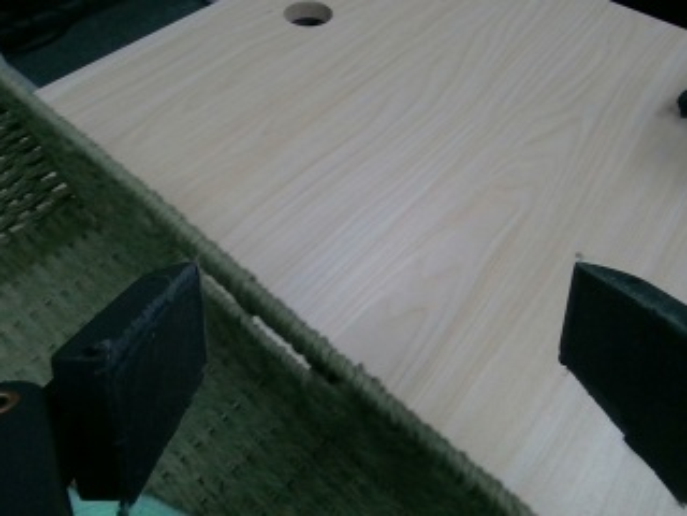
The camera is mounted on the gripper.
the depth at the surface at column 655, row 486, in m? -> 0.236 m
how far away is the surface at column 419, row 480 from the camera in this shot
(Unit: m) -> 0.159 m
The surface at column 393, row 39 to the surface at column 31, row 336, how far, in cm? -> 38.8 cm
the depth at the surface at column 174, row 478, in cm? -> 22.5 cm
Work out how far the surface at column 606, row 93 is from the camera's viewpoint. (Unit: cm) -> 41.6 cm
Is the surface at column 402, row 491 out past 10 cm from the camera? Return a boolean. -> true
